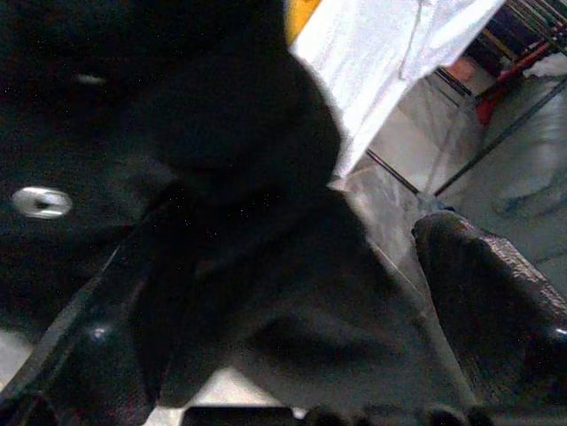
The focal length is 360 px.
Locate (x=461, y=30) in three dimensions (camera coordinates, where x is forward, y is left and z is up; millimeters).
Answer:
(575, -285, 285)

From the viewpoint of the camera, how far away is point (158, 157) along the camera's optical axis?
0.078 m

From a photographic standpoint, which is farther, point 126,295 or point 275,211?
point 275,211

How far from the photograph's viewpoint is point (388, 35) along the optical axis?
21.85 inches

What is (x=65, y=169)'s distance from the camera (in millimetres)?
76

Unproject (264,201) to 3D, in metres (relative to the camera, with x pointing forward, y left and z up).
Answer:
(0.093, 0.005, 0.002)

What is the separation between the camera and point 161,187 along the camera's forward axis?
0.082m

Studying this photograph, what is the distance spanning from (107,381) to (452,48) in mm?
712

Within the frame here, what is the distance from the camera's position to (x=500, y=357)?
6.6 cm

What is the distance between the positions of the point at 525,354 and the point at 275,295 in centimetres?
6.1

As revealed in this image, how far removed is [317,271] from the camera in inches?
3.73

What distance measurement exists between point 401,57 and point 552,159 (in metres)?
0.559

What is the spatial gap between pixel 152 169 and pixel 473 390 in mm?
79

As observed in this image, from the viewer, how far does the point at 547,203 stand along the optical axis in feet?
2.711

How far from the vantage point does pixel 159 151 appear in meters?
0.077

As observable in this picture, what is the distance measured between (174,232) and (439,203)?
121.1cm

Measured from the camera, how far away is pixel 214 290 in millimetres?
97

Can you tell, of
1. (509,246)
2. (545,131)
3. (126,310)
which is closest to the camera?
(126,310)

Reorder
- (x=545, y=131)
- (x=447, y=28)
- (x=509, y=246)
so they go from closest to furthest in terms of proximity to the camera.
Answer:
1. (x=509, y=246)
2. (x=447, y=28)
3. (x=545, y=131)

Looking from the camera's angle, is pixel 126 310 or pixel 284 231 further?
pixel 284 231

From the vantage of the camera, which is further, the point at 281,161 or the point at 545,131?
the point at 545,131

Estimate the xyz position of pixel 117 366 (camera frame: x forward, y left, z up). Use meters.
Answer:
(0.061, 0.028, -0.027)
